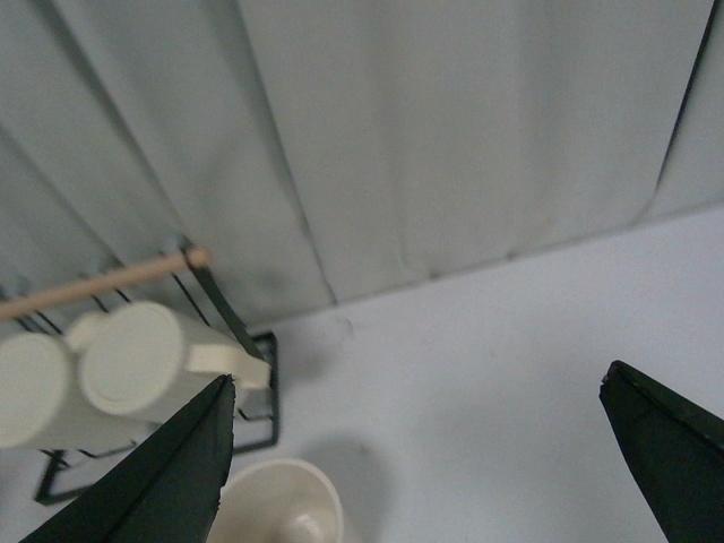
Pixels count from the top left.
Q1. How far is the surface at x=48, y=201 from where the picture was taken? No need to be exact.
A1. 35 cm.

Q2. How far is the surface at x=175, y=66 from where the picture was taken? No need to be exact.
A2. 29 cm.

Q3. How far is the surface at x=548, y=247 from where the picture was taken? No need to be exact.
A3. 46 cm.

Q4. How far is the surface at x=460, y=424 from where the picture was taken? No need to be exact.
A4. 40 cm.

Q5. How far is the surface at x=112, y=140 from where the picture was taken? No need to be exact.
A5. 31 cm.

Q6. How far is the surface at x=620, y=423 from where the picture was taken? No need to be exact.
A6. 9 cm.

